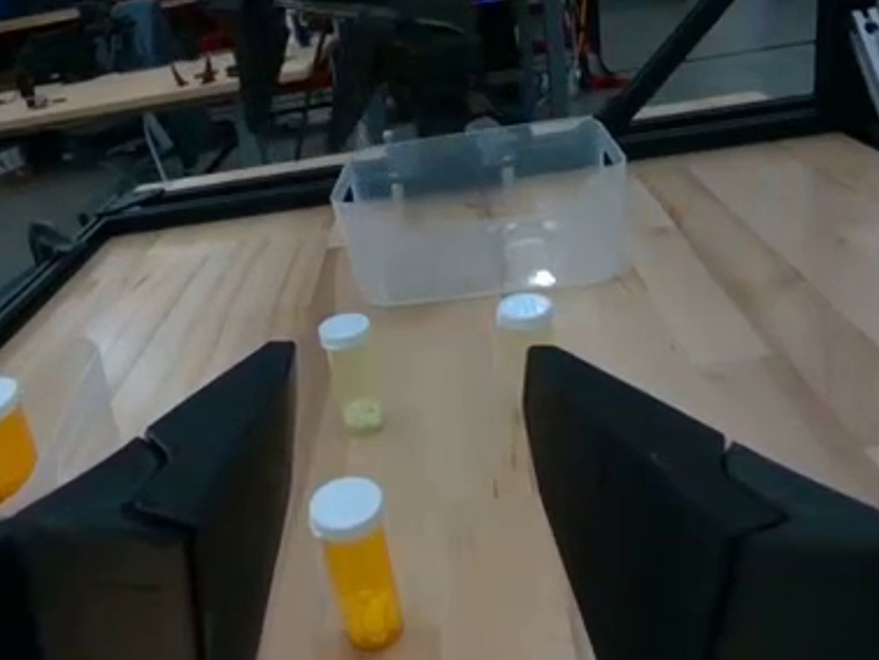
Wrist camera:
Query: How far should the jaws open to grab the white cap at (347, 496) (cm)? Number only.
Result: 2.6
